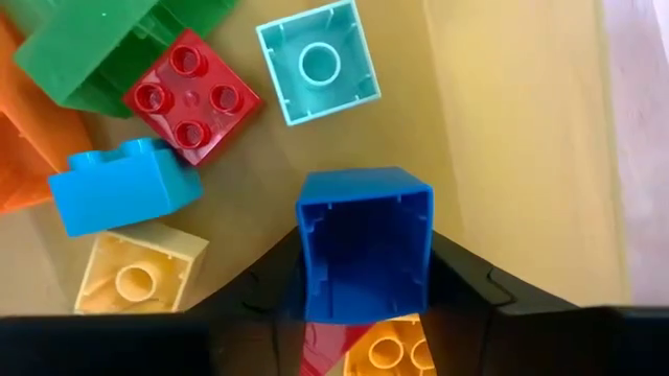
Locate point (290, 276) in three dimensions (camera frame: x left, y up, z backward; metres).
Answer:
(0.009, -0.019, -0.074)

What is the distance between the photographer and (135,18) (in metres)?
0.093

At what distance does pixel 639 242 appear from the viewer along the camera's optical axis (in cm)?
15.4

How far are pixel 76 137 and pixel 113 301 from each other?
5.7 cm

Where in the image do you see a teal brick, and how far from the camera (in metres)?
(318, 63), 0.106 metres

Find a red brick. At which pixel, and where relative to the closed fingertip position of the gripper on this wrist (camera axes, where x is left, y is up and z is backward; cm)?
(192, 96), offset (5.4, 4.7, 0.4)

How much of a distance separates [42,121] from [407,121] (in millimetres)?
123

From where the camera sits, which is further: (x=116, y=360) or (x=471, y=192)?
(x=471, y=192)

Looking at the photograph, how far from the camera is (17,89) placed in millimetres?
96

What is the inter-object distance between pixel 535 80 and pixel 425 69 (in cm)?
4.7

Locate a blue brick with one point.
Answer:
(364, 226)

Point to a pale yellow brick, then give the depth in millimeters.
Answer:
(133, 274), 114 millimeters

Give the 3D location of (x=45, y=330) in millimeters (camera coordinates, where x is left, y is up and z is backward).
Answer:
(31, -15, -36)

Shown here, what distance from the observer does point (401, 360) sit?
135 millimetres

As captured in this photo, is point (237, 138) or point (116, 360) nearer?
point (116, 360)

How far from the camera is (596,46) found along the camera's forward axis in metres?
0.140

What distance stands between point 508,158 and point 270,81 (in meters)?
0.103

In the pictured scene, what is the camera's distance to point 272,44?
0.104 metres

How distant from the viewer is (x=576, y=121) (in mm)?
144

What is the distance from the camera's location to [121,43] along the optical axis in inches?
3.81

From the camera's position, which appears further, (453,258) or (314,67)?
(314,67)
